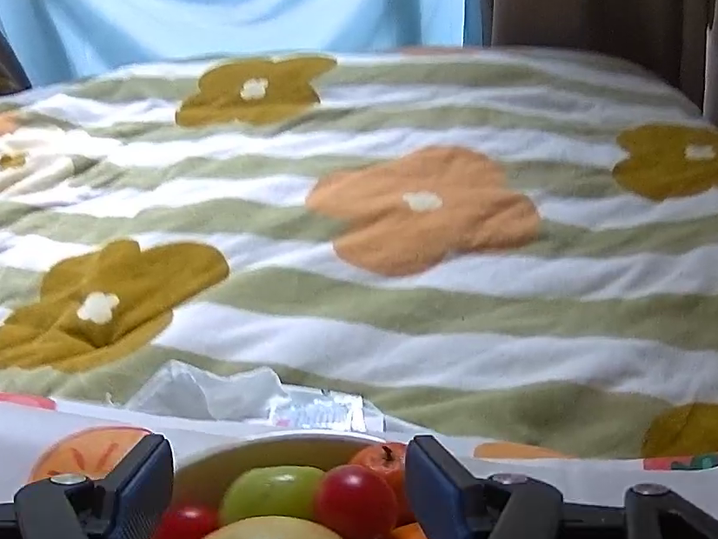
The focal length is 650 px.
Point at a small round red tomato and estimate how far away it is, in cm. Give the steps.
Location: (354, 500)
Edge pixels: (323, 479), (391, 530)
Apparent size = sqrt((391 - 323)**2 + (530 - 479)**2) = 85 px
Real size ~ 3.4 cm
Distance = focal length * real size / apparent size = 650 * 3.4 / 85 = 26.0 cm
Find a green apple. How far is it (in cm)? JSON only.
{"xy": [262, 492], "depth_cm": 25.8}
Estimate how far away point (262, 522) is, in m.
0.197
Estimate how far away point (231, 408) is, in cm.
53.8
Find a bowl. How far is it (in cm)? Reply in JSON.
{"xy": [204, 476], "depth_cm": 29.1}
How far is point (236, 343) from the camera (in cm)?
65.0
